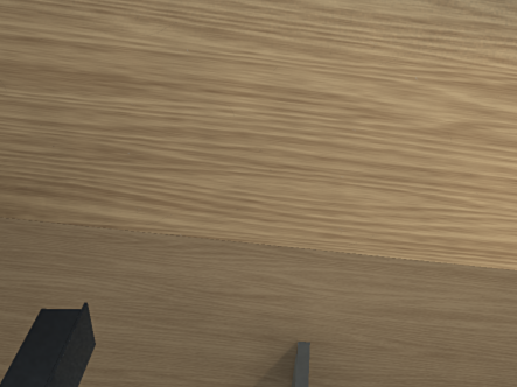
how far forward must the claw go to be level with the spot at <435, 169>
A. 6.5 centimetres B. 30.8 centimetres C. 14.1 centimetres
B. 30.8 centimetres
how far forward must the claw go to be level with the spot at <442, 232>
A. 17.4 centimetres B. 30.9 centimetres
B. 30.9 centimetres
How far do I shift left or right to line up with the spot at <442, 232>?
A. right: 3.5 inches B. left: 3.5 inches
A. right: 3.5 inches
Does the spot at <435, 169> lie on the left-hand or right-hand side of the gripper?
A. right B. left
A. right
